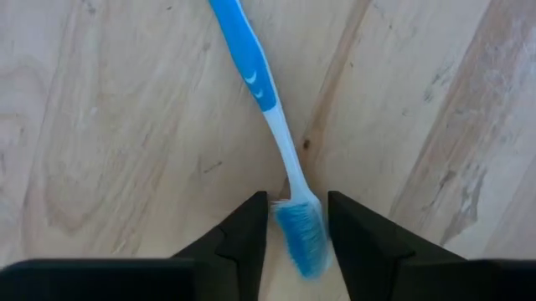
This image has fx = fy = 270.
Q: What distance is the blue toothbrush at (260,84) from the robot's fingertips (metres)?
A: approx 0.049 m
